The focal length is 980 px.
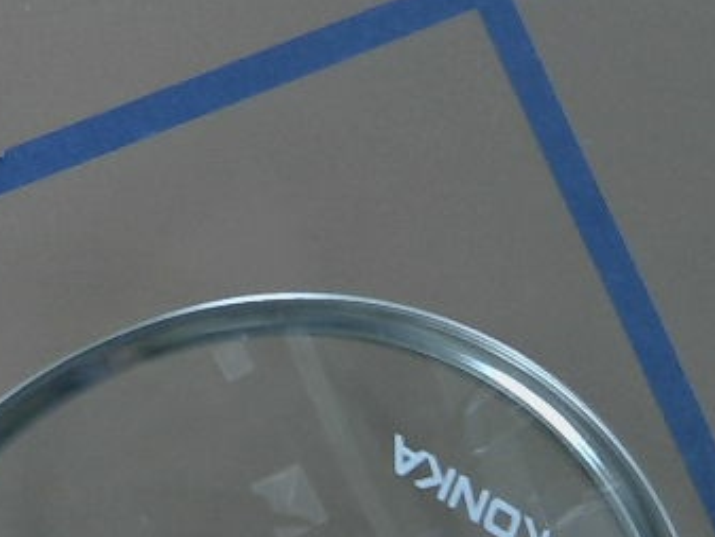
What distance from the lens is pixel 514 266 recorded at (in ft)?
0.840

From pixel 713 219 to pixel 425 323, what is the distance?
0.096 meters

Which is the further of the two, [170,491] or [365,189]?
[365,189]

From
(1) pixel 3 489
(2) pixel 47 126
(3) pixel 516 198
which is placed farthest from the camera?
(3) pixel 516 198

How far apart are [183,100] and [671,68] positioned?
13.0 cm

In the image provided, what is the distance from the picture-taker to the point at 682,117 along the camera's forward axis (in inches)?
10.56

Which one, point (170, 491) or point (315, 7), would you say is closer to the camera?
point (170, 491)

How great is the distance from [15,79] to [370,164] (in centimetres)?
9.1

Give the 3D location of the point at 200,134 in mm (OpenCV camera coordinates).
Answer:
(-39, -34, 244)

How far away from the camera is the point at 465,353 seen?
0.721 ft

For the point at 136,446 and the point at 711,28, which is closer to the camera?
the point at 136,446

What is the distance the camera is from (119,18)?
0.242 meters

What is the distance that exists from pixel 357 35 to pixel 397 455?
0.107 metres

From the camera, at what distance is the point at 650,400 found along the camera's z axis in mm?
260

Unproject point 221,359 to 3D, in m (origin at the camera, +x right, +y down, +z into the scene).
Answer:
(-0.030, 0.020, 0.218)

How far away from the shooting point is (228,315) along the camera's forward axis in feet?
0.703

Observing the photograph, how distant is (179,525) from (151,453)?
0.058ft

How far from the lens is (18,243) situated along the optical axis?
0.766 ft

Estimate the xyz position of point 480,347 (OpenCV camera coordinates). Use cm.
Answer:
(2.7, 1.7, 21.9)

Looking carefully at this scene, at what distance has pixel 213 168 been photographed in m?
0.244

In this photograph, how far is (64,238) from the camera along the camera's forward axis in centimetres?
23.6

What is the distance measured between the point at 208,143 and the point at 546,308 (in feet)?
0.313

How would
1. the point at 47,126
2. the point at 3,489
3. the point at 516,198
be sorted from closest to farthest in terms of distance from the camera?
the point at 3,489, the point at 47,126, the point at 516,198
